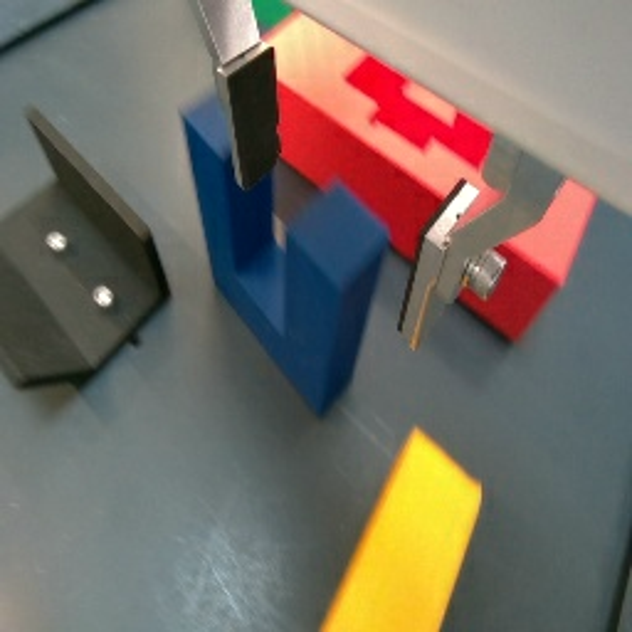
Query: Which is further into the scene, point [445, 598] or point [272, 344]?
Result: point [272, 344]
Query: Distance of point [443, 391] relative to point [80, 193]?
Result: 25.0 centimeters
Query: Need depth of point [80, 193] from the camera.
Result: 24.9 centimeters
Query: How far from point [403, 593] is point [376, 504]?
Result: 4.4 centimeters
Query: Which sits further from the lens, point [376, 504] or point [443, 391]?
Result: point [443, 391]
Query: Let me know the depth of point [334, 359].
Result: 18.0 centimeters
